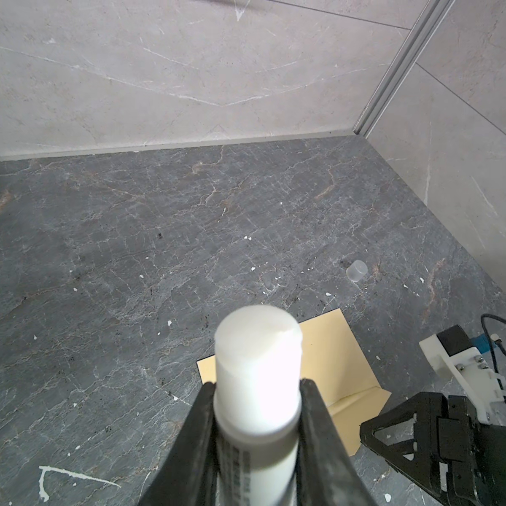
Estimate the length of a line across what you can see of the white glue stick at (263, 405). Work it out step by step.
Real size ≈ 2.3 cm
Edge pixels: (213, 405), (300, 406)
Size in the image = √((300 - 213)² + (406 - 405)²) = 87 px
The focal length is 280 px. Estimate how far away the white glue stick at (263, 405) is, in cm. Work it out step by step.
Depth = focal length × real size / size in the image = 280 × 2.3 / 87 = 7.4 cm
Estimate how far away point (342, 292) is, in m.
0.447
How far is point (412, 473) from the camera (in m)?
0.230
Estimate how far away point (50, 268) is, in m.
0.337
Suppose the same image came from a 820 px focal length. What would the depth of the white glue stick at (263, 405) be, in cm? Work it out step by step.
Depth = focal length × real size / size in the image = 820 × 2.3 / 87 = 21.7 cm
